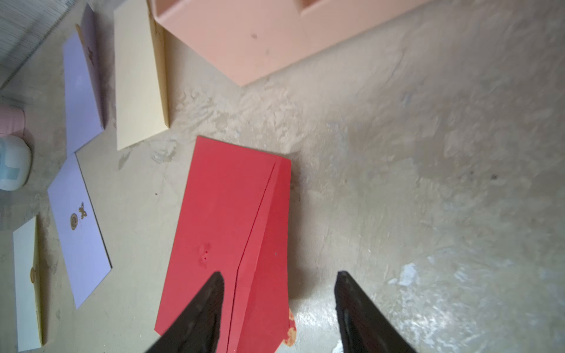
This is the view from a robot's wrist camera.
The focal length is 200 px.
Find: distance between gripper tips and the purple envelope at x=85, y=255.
It measures 37.2 cm.

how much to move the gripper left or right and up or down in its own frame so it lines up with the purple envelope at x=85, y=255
It's 30.1 cm to the left and 15.3 cm down.

